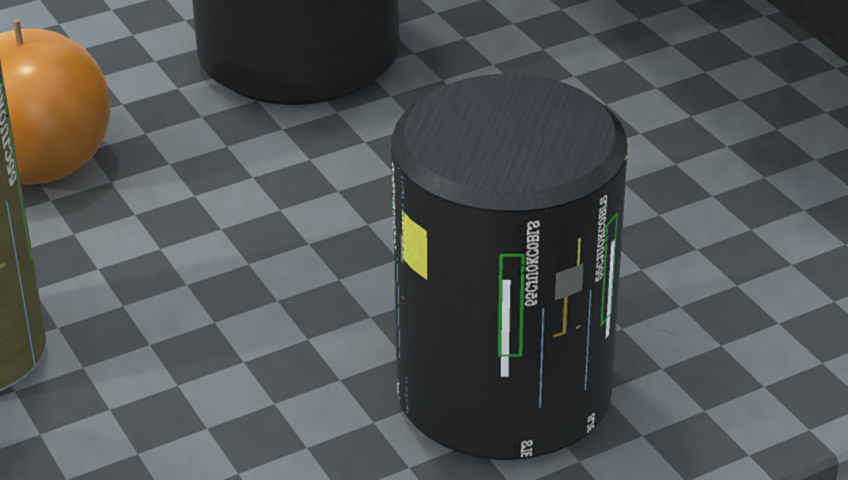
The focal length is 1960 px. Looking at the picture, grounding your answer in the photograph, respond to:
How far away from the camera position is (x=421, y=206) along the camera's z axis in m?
0.60

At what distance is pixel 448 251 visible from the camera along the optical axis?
0.60m

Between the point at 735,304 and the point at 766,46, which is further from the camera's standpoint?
the point at 766,46

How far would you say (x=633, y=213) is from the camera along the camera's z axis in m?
0.76

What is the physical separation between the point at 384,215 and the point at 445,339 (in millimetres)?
147

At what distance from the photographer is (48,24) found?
87.9 cm

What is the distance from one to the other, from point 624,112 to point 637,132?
0.02 metres

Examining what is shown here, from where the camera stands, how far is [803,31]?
86.8 cm

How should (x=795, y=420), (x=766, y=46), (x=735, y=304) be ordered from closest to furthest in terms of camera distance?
(x=795, y=420) → (x=735, y=304) → (x=766, y=46)

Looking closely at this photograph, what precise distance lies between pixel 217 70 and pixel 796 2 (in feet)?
0.83

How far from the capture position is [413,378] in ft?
2.12

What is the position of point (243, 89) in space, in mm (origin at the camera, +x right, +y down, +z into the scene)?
(-76, -63, 819)

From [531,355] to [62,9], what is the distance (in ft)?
1.20

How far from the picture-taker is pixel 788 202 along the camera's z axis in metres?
0.77

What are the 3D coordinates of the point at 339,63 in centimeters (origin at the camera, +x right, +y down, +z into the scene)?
(-3.5, -7.3, 81.0)

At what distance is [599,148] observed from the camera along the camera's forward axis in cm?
60.2

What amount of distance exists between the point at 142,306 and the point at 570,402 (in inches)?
6.82

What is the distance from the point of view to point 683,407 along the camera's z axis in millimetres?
671

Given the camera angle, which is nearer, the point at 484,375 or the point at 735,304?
the point at 484,375

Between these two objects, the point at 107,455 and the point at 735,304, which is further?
the point at 735,304

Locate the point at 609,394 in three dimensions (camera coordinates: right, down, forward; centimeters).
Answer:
(6.3, 5.2, 66.2)

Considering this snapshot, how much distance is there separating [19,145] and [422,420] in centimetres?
20.4

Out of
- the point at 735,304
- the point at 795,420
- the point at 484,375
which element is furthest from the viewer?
the point at 735,304
